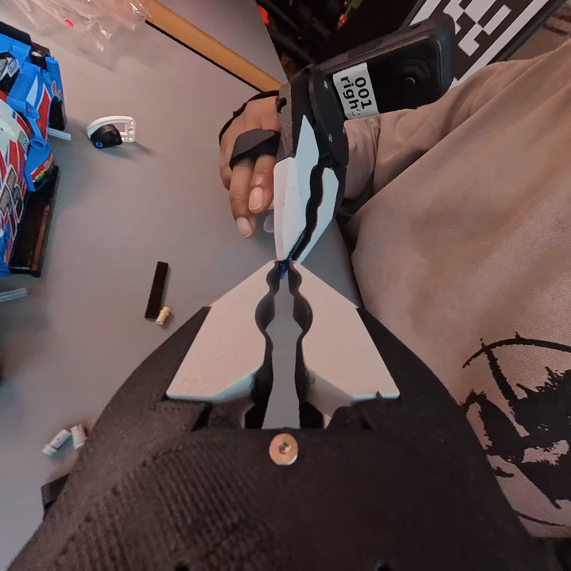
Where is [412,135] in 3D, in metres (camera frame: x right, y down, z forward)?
(0.177, -0.210, 0.334)

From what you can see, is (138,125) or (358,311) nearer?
(358,311)

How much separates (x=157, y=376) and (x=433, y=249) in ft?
0.878

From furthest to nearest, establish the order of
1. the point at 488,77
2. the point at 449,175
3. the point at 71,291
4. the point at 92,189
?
1. the point at 488,77
2. the point at 449,175
3. the point at 92,189
4. the point at 71,291

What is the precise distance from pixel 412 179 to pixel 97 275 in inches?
13.35

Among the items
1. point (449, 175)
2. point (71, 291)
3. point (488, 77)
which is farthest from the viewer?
point (488, 77)

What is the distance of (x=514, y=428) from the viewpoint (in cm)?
17.6

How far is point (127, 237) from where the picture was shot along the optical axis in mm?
189

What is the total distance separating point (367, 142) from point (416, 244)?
0.200 metres

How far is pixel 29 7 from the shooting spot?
0.250m

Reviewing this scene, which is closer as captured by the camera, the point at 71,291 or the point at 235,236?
the point at 71,291

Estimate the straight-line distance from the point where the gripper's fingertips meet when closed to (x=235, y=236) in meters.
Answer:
0.116

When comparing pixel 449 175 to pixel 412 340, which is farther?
pixel 449 175

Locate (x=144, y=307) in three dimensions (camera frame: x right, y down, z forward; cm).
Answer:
(-9.9, 1.6, 16.8)

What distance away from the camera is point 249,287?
0.107m

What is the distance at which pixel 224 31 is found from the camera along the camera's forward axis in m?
0.510

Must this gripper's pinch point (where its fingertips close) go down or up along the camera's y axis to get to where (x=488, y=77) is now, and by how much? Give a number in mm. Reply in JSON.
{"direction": "up", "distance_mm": 234}

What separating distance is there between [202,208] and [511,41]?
0.723 m

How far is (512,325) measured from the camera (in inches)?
7.38

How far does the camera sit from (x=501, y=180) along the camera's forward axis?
0.223 metres

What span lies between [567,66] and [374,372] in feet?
1.208

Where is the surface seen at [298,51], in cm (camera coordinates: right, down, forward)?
(4.2, -75.9, 77.9)

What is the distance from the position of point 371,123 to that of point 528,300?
33.3 cm

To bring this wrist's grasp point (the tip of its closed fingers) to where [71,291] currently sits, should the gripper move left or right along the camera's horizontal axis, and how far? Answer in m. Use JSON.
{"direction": "left", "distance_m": 0.135}

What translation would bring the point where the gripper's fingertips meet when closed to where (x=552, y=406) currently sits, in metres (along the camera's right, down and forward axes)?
(0.184, 0.098, 0.013)

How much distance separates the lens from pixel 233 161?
0.179 metres

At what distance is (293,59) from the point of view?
2.625ft
